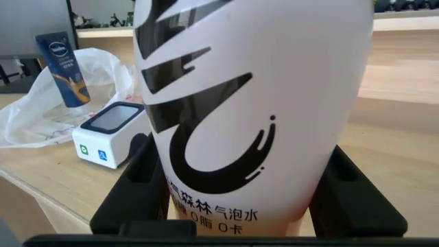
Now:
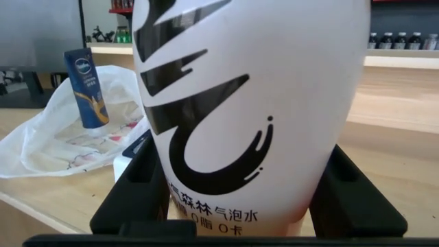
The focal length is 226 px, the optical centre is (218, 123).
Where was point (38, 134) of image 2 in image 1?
[22, 113]
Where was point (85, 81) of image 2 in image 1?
[61, 63]
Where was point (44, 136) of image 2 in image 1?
[29, 114]
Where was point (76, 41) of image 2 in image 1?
[65, 26]
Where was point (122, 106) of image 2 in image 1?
[107, 87]
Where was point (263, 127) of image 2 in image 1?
moved
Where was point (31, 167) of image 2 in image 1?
[12, 140]
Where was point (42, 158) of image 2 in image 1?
[25, 134]
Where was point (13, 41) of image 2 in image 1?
[15, 32]
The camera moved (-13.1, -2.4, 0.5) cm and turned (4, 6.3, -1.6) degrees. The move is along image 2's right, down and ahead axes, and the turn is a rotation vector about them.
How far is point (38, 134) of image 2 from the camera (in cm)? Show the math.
Match in image 1: (22, 113)
Lens distortion: small
Without the rotation = (22, 113) rotated by (-4, -6.3, 1.6) degrees = (-26, 122)
Parallax in x = -26 - 38 = -64 px
Pixels from centre = -26 - 218 = -244 px
Depth = (focal length * move right - pixels from centre * move ahead) / parallax = (226 * (-13.1) - (-244) * 0.5) / (-64) = (-2960.6 - (-122)) / (-64) = -2838.6 / (-64) = 44.4 cm
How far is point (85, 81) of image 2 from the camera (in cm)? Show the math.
Match in image 1: (61, 63)
Lens distortion: small
Without the rotation = (61, 63) rotated by (-4, -6.3, 1.6) degrees = (26, 70)
Parallax in x = 26 - 85 = -59 px
Pixels from centre = 26 - 218 = -192 px
Depth = (focal length * move right - pixels from centre * move ahead) / parallax = (226 * (-13.1) - (-192) * 0.5) / (-59) = (-2960.6 - (-96)) / (-59) = -2864.6 / (-59) = 48.6 cm
